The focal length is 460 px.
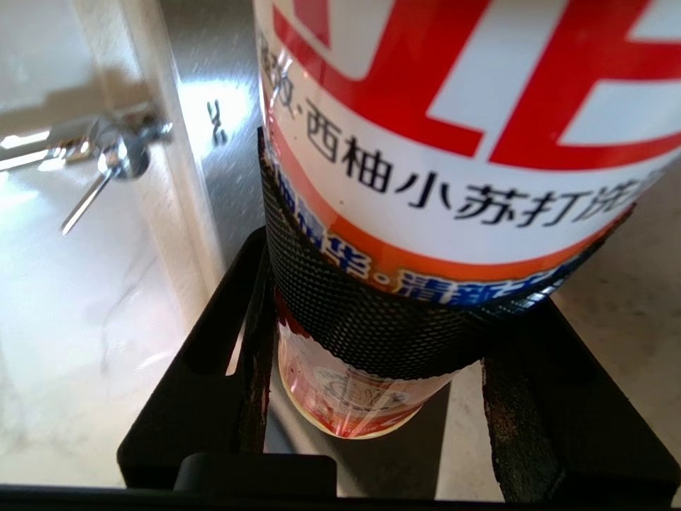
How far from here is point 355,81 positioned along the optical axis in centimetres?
5.0

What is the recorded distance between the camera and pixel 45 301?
1.964 feet

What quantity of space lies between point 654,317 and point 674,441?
3.5 cm

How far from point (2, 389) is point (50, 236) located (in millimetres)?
238

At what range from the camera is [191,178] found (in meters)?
0.545

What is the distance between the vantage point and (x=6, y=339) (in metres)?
0.590

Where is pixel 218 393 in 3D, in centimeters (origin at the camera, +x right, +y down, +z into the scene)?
(-2.2, 2.5, 8.3)

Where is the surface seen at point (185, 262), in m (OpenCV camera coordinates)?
(-0.223, 0.010, 0.658)

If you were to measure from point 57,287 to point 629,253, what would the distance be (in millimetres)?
662

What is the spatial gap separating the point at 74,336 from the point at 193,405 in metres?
0.675

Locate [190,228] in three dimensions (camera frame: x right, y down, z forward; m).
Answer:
(-0.187, -0.034, 0.570)

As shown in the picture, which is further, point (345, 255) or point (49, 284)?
point (49, 284)

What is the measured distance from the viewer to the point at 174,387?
8.3cm

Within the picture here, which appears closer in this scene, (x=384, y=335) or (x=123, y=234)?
(x=384, y=335)

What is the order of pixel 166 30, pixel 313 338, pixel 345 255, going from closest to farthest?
pixel 345 255, pixel 313 338, pixel 166 30

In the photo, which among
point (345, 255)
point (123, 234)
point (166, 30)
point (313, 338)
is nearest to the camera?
point (345, 255)

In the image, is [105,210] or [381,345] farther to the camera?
[105,210]

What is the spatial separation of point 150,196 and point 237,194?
0.428 feet

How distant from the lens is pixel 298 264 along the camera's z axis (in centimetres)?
8.0

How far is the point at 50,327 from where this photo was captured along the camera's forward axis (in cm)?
62.0

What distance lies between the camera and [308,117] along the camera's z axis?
5.7 cm

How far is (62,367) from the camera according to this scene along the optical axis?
65.8cm

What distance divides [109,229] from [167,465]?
1.995 ft
